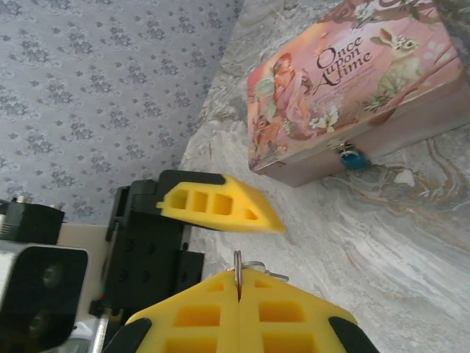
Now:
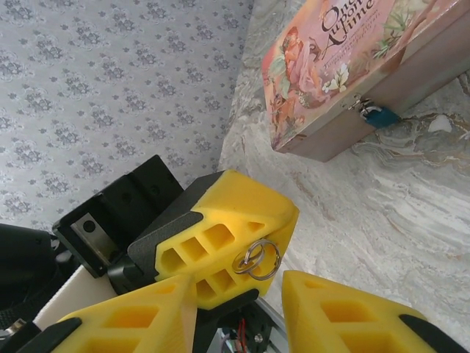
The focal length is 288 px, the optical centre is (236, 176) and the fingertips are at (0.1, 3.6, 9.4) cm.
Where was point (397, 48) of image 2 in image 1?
[388, 108]
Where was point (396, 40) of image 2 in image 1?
[387, 100]
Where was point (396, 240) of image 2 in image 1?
[352, 274]
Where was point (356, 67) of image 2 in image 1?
[346, 113]
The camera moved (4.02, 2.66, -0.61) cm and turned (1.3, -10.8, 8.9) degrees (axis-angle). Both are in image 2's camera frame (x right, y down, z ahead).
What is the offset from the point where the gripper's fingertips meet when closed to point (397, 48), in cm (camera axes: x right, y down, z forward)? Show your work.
Match in image 1: (388, 108)
Lens distortion: small
Without the rotation = (388, 108) rotated by (-1.3, 10.8, -8.9) degrees = (450, 77)
Disparity in x = 450 − 397 = 53 px
Pixels from centre = 450 − 236 = 214 px
Depth = (focal length × move right − pixels from centre × move ahead) / disparity = (288 × 4.02 − 214 × (-0.61)) / 53 = (1157.76 − (-130.54)) / 53 = 1288.3 / 53 = 24.3 cm
Right of the camera ≈ 13.8 cm
Down from the camera ≈ -10.9 cm
Offset = (right, down, depth) − fingertips = (13.8, -10.9, 24.3) − (0.1, 3.6, 9.4) = (13.7, -14.5, 14.9) cm
Would the fingertips close on that exact spot? no
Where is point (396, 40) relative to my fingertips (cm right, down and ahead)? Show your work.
Match in image 1: (387, 100)
Lens distortion: small
Without the rotation = (387, 100) rotated by (-1.3, 10.8, -8.9) degrees = (447, 68)
Disparity in x = 447 − 396 = 51 px
Pixels from centre = 447 − 236 = 211 px
Depth = (focal length × move right − pixels from centre × move ahead) / disparity = (288 × 4.02 − 211 × (-0.61)) / 51 = (1157.76 − (-128.71)) / 51 = 1286.47 / 51 = 25.2 cm
Right of the camera ≈ 14.1 cm
Down from the camera ≈ -12.0 cm
Offset = (right, down, depth) − fingertips = (14.1, -12.0, 25.2) − (0.1, 3.6, 9.4) = (14.0, -15.6, 15.8) cm
Would the fingertips close on that exact spot? no
